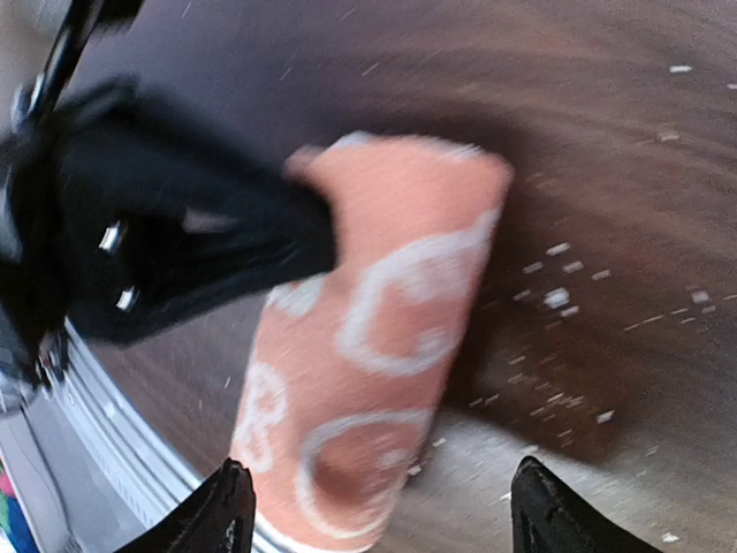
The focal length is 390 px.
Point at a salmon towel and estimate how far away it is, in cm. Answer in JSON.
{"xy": [357, 345], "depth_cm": 10.3}
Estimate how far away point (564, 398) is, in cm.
11.4
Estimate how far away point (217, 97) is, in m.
0.188
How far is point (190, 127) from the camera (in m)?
0.103
